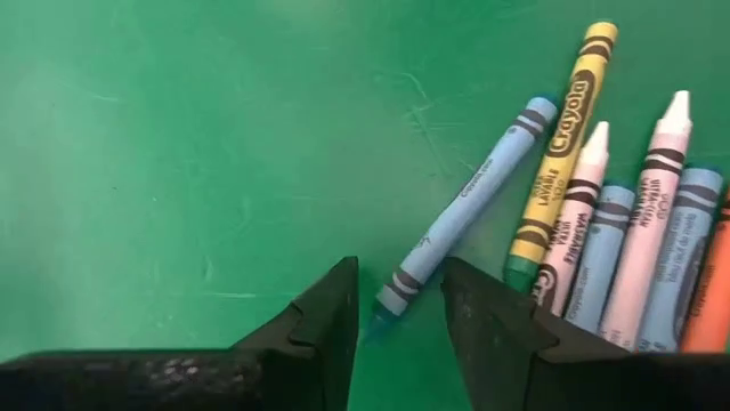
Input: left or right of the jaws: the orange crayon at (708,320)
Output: Right
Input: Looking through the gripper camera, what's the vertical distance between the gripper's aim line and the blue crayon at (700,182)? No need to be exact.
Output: 3 cm up
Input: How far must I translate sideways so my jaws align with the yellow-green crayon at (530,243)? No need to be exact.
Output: 3 cm to the right
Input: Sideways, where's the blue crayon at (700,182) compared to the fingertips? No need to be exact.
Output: 8 cm to the right
